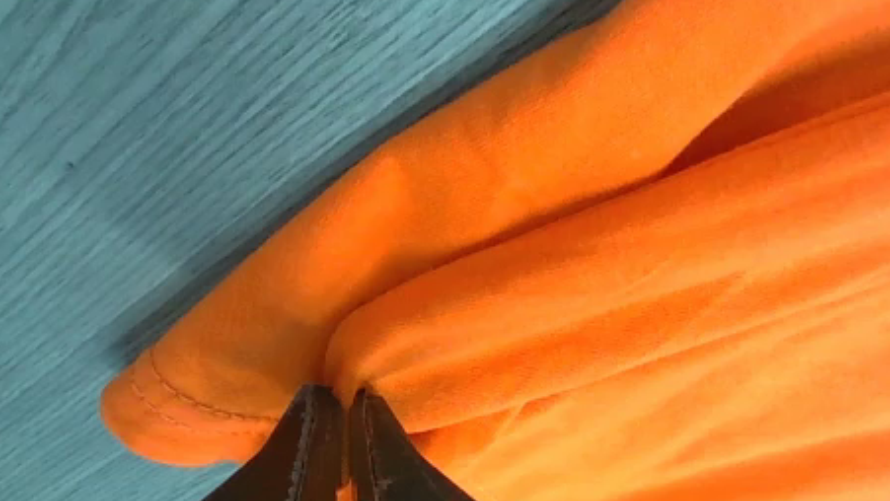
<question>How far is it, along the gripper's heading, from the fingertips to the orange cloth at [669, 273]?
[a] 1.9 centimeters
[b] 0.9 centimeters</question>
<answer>b</answer>
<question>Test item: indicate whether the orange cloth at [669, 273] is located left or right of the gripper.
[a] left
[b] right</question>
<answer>b</answer>
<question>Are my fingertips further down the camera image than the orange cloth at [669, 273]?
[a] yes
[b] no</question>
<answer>a</answer>
